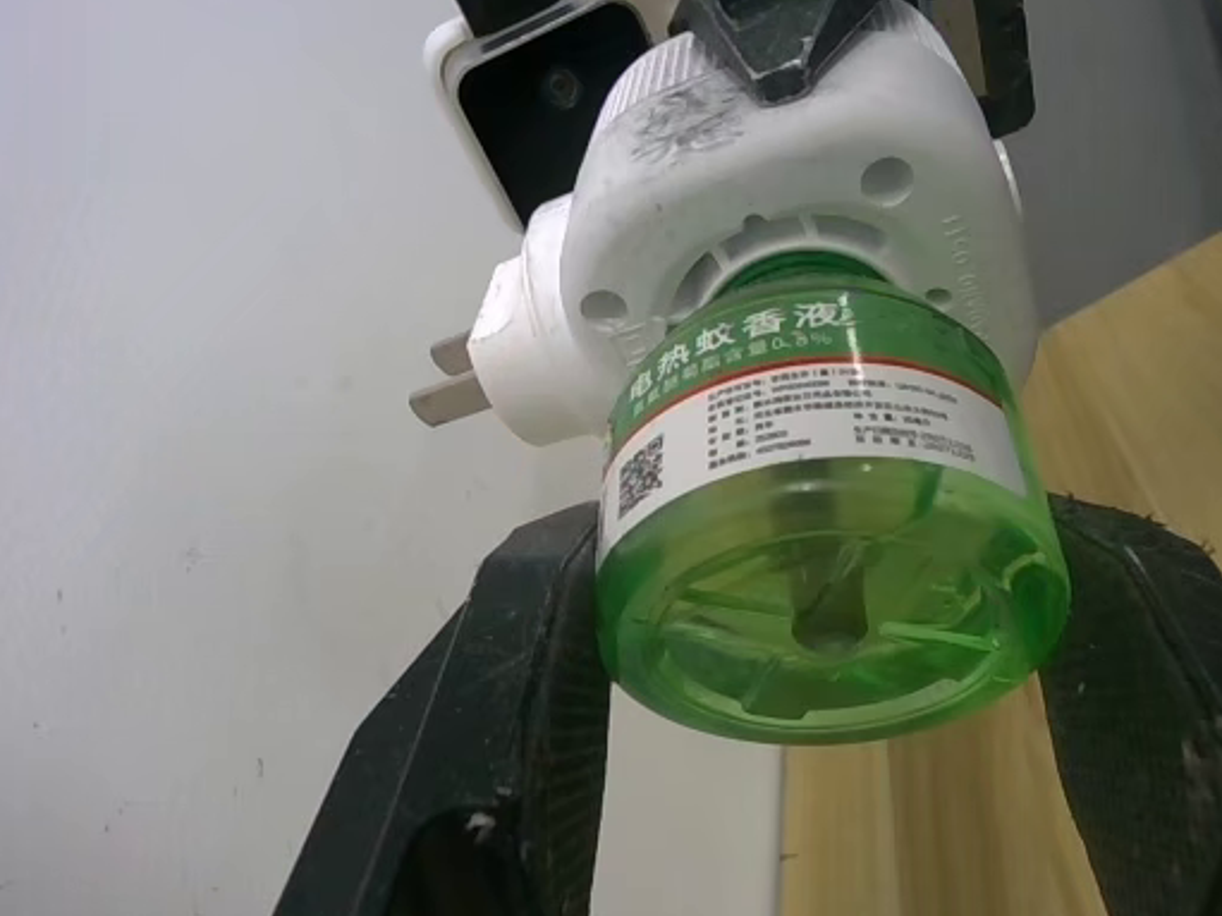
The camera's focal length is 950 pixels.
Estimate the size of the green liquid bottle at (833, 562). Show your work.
Actual size ≈ 5.1 cm
Edge pixels: (833, 257), (833, 740)
Apparent size = 740 − 257 = 483 px
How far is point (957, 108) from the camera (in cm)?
10.0
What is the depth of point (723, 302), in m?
0.086
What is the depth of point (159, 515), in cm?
23.2
